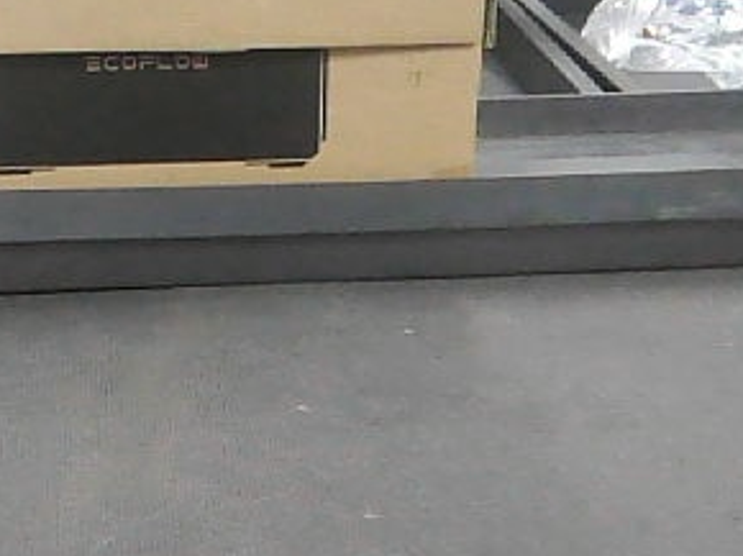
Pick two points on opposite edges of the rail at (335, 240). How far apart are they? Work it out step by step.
Actual span ≈ 7.0 cm
Opposite edges: (334, 185), (337, 280)
Span in the image = sqrt((337 - 334)^2 + (280 - 185)^2) = 95 px
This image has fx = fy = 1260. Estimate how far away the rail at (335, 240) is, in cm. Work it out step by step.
Distance from the camera = focal length * actual span / span in the image = 1260 * 7.0 / 95 = 92.8 cm
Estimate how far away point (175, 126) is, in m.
0.864
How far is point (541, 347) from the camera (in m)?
0.837
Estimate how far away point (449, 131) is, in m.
0.884
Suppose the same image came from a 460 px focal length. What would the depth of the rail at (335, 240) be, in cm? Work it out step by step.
Distance from the camera = focal length * actual span / span in the image = 460 * 7.0 / 95 = 33.9 cm
